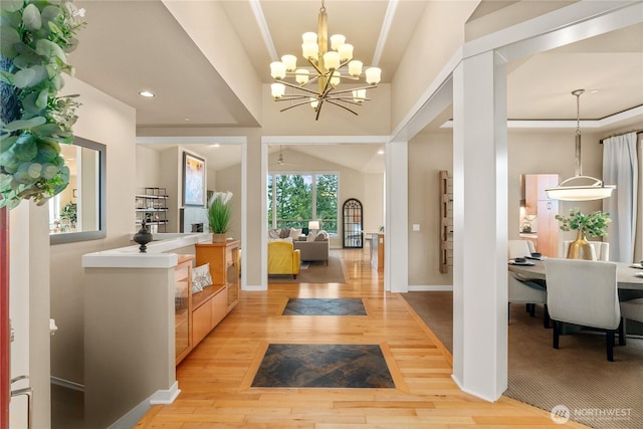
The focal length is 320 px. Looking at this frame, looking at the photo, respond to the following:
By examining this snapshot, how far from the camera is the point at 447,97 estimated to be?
10.4 feet

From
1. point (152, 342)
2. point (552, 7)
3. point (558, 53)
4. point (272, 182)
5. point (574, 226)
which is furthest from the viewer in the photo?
point (272, 182)

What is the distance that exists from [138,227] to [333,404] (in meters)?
7.43

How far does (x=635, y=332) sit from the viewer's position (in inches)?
133

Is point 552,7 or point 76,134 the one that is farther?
point 76,134

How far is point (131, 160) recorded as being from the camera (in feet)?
14.3

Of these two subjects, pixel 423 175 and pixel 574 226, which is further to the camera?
pixel 423 175

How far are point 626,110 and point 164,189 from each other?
982 cm

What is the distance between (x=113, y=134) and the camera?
157 inches

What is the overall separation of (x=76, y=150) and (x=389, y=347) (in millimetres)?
3838

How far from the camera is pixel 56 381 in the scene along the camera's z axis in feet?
10.8

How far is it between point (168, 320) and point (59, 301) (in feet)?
5.91

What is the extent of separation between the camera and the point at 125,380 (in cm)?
238

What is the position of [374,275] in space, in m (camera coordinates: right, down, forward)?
(1.10, 1.28, 6.77)

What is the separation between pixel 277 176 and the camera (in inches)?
486

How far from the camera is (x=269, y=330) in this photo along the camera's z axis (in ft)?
12.0

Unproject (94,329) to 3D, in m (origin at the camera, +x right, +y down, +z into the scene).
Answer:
(-1.68, 0.85, 2.41)

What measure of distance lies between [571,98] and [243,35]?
4285 millimetres

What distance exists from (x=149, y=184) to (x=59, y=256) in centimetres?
584

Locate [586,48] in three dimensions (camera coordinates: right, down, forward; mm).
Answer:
(2130, -1334, 2609)

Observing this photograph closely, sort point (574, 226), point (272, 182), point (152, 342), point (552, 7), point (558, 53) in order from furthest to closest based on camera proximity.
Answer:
point (272, 182) > point (574, 226) > point (558, 53) > point (152, 342) > point (552, 7)

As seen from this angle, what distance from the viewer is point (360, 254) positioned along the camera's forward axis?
1026 cm

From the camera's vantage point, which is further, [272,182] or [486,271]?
[272,182]
